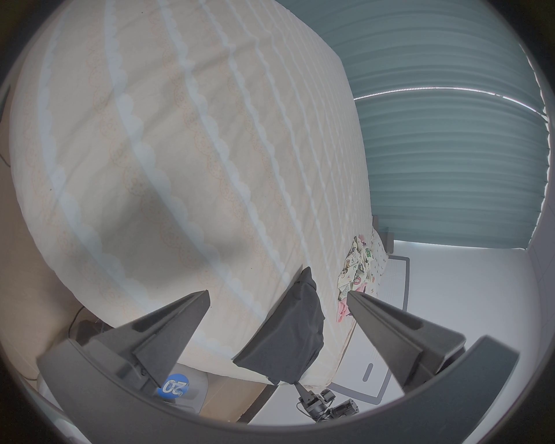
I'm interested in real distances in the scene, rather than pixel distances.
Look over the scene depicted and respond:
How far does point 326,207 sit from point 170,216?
13.82 inches

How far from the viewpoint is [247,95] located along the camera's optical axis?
167 mm

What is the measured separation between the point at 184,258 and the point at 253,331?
0.527 ft

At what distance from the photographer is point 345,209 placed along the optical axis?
0.54 metres

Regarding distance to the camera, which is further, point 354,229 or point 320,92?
point 354,229

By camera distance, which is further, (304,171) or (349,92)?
(349,92)

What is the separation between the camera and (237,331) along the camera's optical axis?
17.6cm

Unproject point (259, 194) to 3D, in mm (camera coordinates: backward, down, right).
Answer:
(-200, -37, -23)

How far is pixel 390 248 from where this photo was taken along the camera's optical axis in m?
1.54

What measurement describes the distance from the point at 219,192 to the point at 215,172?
0.86 inches

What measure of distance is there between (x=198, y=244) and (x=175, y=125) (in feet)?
0.39

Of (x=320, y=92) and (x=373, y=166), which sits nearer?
(x=320, y=92)

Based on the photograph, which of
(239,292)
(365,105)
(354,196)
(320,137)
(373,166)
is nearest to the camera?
(239,292)

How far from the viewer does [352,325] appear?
3.446 feet

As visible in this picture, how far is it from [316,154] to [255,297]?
325 mm

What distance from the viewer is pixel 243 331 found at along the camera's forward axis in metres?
0.18

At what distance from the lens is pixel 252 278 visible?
0.647ft

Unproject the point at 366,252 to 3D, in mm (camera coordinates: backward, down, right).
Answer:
(-652, 147, 429)

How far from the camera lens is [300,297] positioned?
0.816 ft

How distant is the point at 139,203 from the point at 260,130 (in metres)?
0.17

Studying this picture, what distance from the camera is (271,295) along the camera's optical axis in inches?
9.04

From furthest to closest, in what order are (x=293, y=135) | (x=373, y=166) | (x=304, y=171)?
1. (x=373, y=166)
2. (x=304, y=171)
3. (x=293, y=135)

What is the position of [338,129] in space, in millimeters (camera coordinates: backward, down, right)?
(-468, -334, 223)
